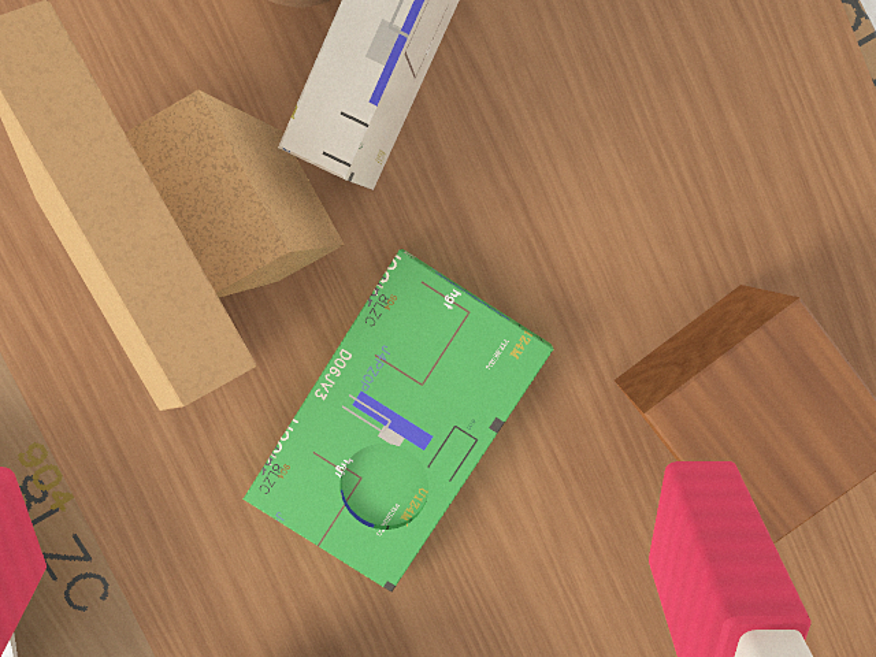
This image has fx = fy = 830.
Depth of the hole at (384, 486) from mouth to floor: 0.005 m
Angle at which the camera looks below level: 83°
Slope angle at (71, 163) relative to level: 26°
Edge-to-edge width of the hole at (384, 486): 0.035 m
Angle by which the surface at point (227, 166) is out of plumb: 90°
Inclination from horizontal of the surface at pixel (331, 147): 0°
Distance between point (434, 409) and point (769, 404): 0.122 m
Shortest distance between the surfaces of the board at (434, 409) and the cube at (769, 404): 0.030 m
